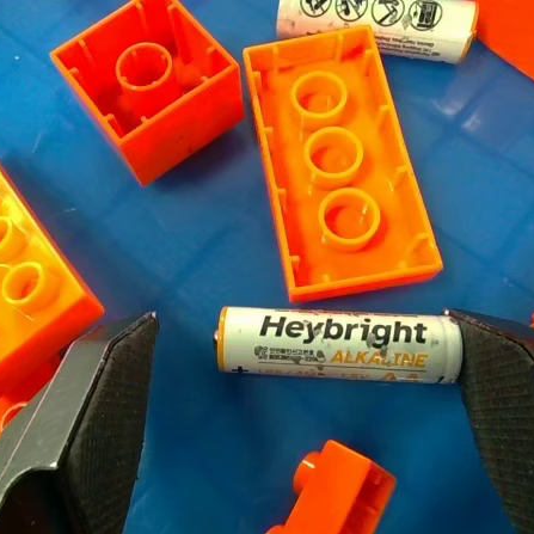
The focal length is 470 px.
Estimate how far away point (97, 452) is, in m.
0.064
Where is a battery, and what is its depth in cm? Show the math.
Location: (259, 341)
Endpoints: (337, 378), (340, 313)
Apparent size = √((340 − 337)² + (378 − 313)²) = 65 px
Real size ≈ 1.3 cm
Distance from the camera = focal length × real size / apparent size = 470 × 1.3 / 65 = 9.4 cm
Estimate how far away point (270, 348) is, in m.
0.096
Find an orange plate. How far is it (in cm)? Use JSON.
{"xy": [355, 233], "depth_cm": 10.6}
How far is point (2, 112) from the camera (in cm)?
13.7
